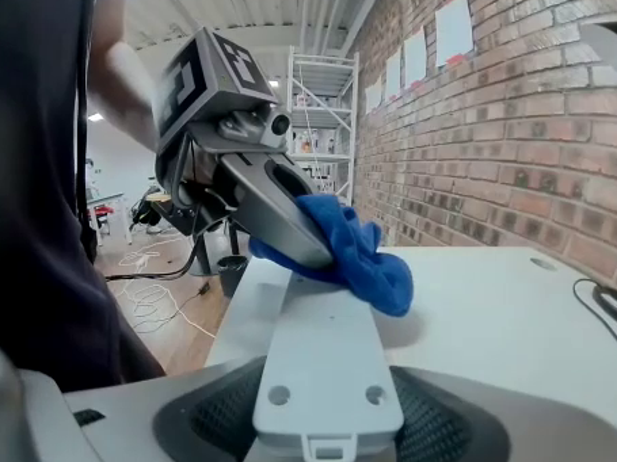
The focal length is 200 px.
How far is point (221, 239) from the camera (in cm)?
242.2
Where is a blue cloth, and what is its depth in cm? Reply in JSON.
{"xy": [379, 279], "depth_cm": 13.2}
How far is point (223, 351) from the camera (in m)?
0.12
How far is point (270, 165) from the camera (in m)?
0.14
